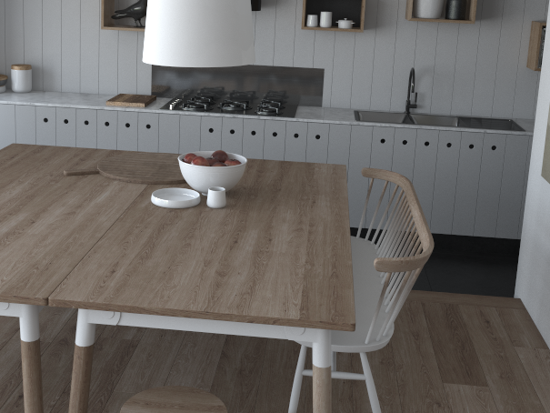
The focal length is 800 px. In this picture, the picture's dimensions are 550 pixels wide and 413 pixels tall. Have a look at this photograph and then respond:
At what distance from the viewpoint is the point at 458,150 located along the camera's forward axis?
5640 millimetres

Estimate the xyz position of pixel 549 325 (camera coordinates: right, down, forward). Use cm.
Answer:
(136, 58, 408)

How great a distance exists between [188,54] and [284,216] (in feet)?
2.76

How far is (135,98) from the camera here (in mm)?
5980

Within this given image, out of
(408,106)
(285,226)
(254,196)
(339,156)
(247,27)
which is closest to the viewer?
(247,27)

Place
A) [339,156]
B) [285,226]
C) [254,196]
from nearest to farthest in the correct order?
[285,226] < [254,196] < [339,156]

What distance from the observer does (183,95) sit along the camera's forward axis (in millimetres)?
6243

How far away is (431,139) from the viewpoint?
18.5 feet

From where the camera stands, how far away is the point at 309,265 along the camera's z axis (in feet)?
9.37

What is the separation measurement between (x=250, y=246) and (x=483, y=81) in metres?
3.62

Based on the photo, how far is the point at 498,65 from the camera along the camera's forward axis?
6.01 meters

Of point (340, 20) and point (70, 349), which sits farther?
point (340, 20)

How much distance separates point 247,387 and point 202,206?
80cm

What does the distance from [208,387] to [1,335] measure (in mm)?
1094

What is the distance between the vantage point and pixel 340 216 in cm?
344

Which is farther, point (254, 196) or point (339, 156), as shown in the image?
point (339, 156)

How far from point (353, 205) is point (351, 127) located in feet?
2.35

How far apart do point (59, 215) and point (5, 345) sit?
0.88 m

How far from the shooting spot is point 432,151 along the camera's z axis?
18.5 ft

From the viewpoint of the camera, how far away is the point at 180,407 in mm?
2488

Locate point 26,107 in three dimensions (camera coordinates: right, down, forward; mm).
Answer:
(-1815, -719, 5777)

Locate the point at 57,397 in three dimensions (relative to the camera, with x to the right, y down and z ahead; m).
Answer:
(-0.89, 0.78, 3.37)
